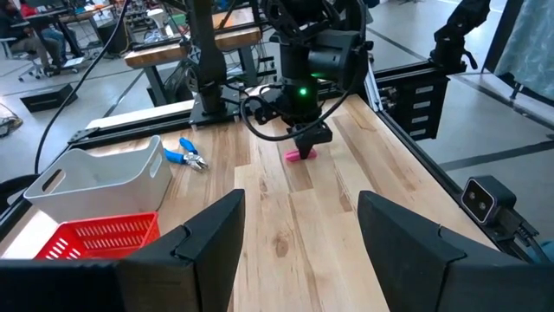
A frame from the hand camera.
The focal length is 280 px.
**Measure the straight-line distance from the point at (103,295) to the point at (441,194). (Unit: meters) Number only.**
0.459

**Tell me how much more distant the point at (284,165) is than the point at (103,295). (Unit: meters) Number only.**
0.497

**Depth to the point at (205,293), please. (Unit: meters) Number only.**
0.062

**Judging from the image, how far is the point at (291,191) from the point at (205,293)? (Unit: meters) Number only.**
0.409

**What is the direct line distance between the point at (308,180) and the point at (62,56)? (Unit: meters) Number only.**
4.297

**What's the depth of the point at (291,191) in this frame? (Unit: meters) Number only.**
0.468

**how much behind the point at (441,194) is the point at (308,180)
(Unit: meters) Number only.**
0.073

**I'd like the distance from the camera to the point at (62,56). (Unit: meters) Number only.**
3.488

